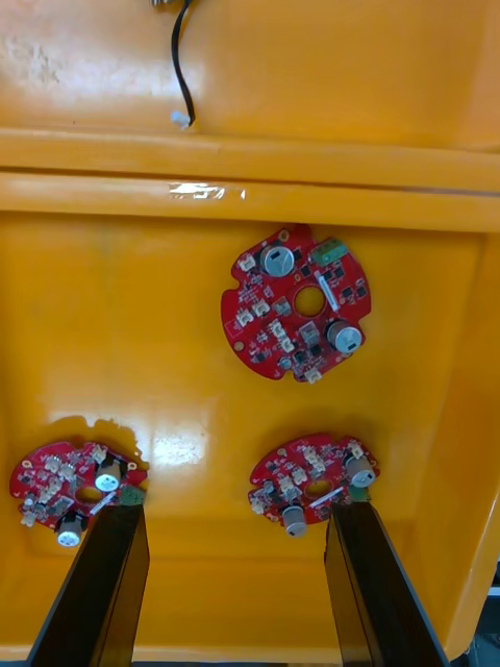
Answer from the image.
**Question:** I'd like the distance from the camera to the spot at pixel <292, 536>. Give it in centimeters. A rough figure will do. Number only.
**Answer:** 29

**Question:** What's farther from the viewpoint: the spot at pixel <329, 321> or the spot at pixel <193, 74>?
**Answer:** spot at pixel <329, 321>

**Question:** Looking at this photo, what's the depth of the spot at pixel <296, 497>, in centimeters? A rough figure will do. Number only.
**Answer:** 29

